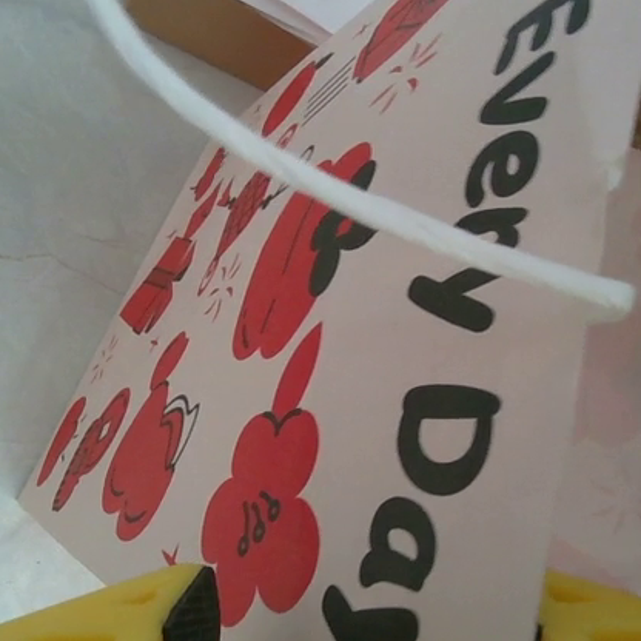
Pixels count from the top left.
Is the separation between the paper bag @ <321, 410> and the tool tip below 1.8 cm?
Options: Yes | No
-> No
